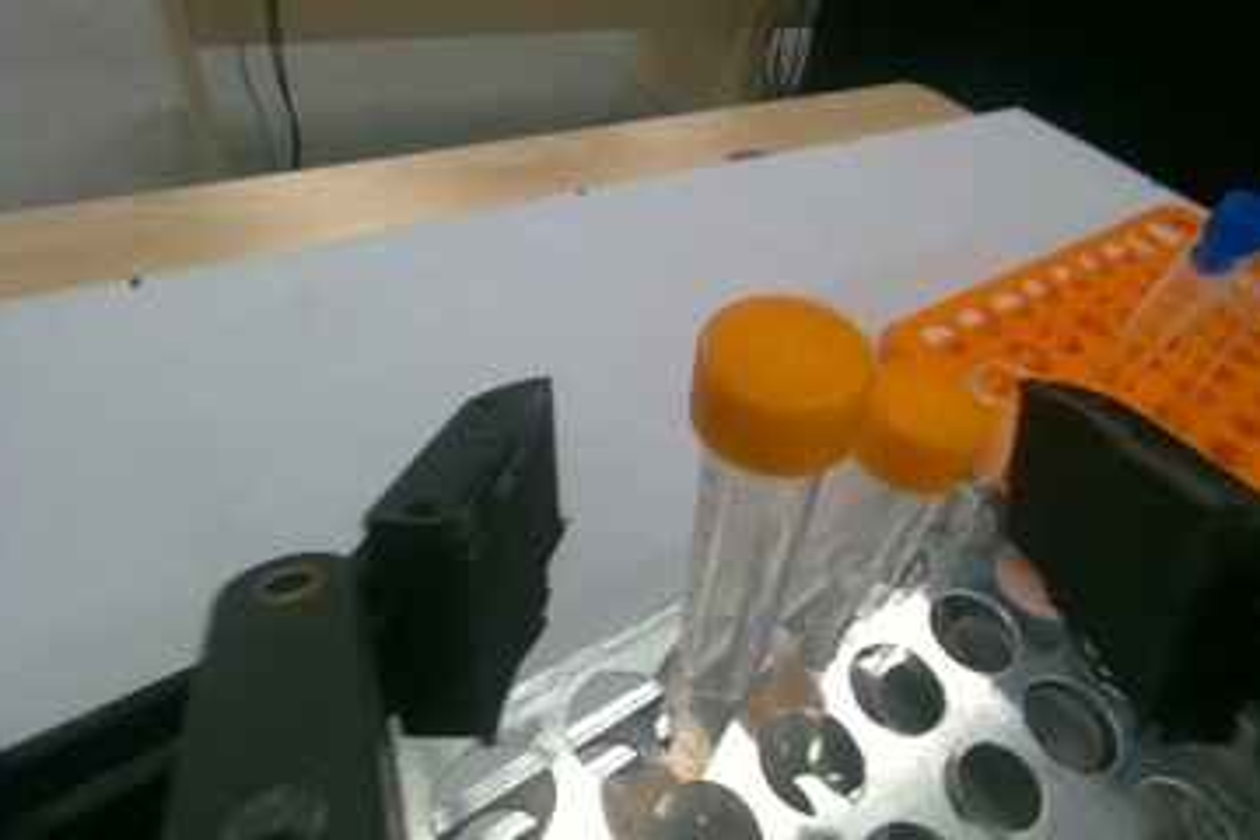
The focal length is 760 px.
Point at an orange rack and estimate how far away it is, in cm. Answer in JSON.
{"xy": [1037, 316], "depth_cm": 29.3}
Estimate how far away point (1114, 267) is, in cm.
33.4
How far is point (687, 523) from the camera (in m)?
0.256
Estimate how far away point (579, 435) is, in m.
0.277
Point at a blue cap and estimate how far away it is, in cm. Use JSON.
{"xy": [1244, 222], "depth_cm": 20.2}
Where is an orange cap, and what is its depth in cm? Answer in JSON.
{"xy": [925, 428], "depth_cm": 11.4}
